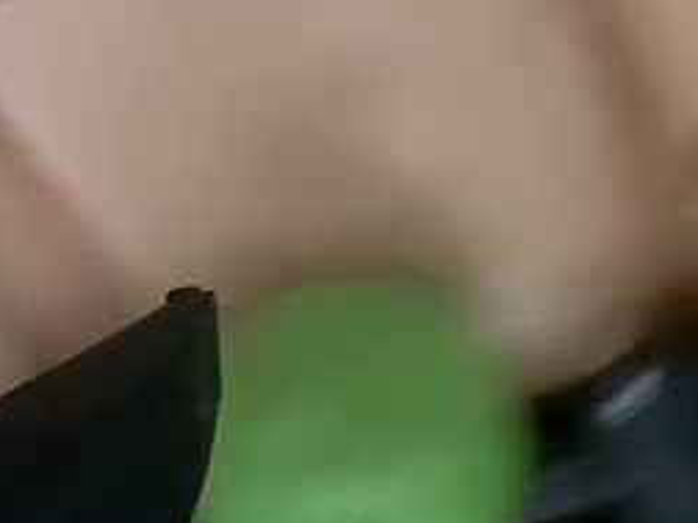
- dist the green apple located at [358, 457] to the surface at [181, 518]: 11.5 cm
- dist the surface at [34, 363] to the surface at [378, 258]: 10.5 cm
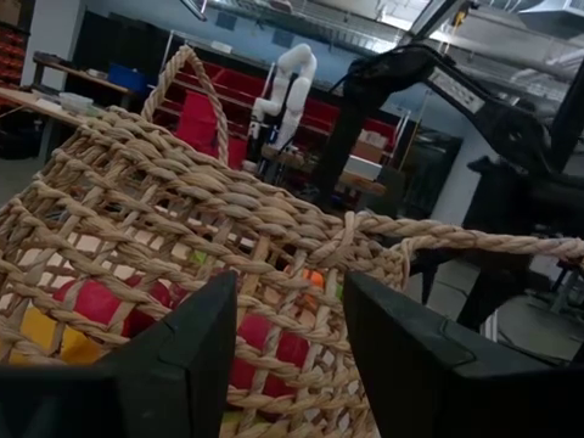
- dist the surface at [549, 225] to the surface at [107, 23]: 470.5 cm
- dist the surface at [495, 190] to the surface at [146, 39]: 439.1 cm
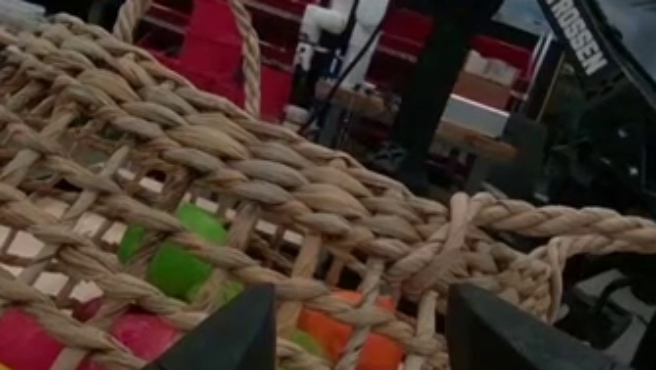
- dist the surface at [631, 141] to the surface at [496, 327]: 51.9 cm
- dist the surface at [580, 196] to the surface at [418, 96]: 21.0 cm
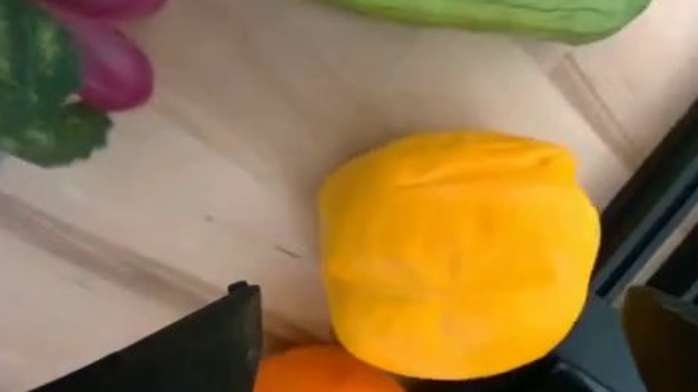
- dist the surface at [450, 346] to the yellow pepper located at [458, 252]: 2.8 cm
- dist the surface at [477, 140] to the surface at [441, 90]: 4.0 cm
